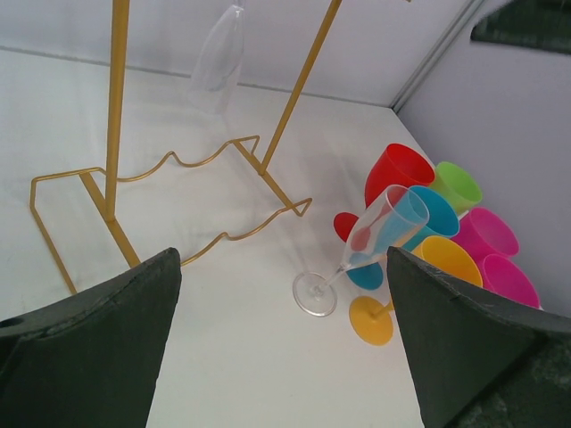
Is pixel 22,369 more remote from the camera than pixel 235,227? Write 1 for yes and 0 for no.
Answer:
0
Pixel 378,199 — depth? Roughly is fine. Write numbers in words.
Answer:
three hundred fifty-nine millimetres
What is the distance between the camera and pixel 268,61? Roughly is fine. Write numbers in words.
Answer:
seven hundred seventy millimetres
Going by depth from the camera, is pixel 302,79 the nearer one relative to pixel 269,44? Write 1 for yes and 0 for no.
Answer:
1
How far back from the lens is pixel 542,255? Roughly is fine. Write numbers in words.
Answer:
seven hundred fifty-eight millimetres
